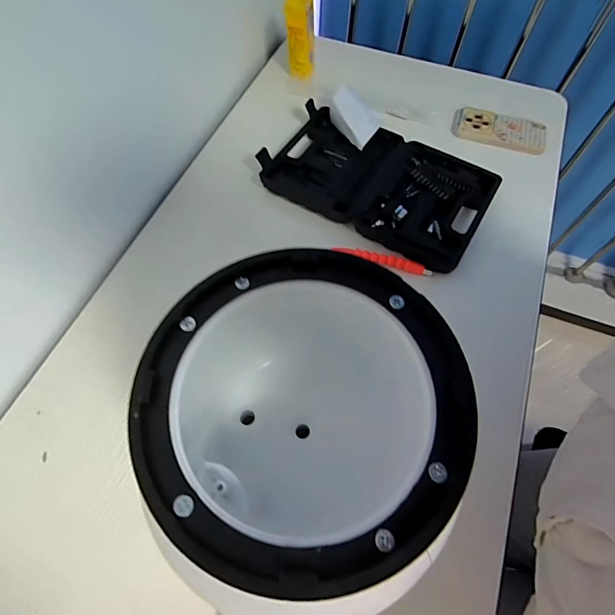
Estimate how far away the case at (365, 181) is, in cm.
62.3
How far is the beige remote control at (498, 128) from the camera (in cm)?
69.8
